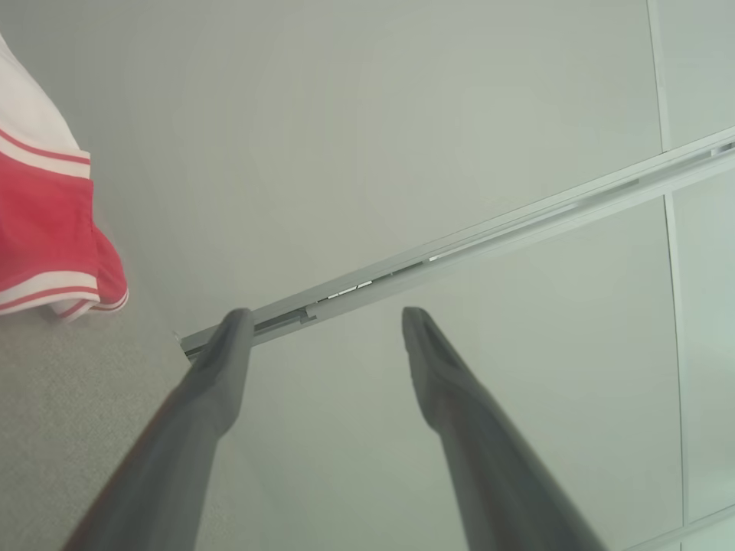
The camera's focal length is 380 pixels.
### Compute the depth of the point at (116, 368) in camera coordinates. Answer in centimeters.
24.5

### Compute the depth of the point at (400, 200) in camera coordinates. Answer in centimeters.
69.6

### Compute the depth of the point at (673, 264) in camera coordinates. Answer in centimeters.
80.7

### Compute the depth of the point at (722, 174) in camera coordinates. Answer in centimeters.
77.4

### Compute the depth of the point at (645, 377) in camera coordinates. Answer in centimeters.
86.7

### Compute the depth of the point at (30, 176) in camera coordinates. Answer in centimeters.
20.5

